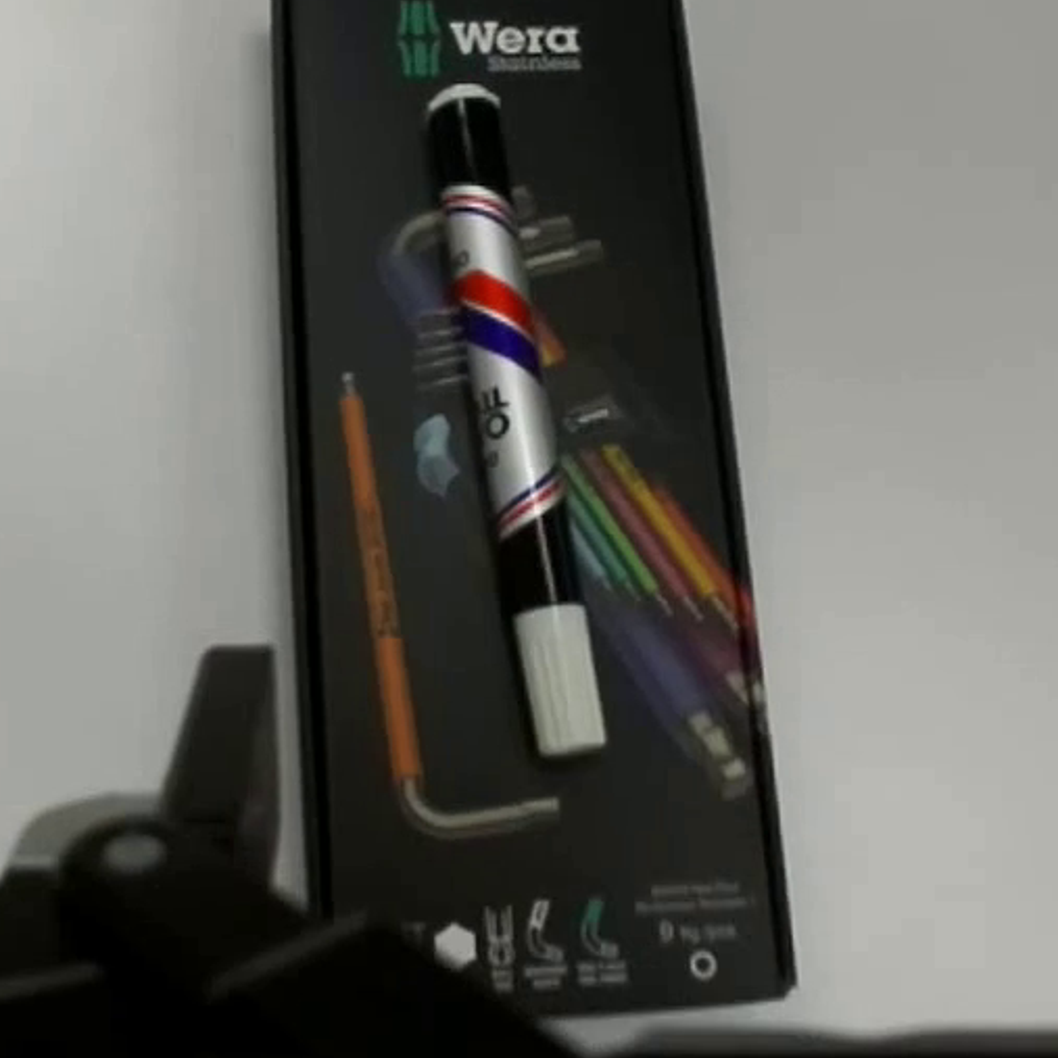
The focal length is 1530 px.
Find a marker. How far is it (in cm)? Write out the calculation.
Location: (516, 430)
Edge pixels: (458, 87), (568, 754)
Apparent size = √((568 − 458)² + (754 − 87)²) = 676 px
Physical size ≈ 14.9 cm
Depth = focal length × physical size ÷ apparent size = 1530 × 14.9 ÷ 676 = 33.7 cm
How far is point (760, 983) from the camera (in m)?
0.30
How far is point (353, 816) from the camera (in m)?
0.31
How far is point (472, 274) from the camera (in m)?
0.33
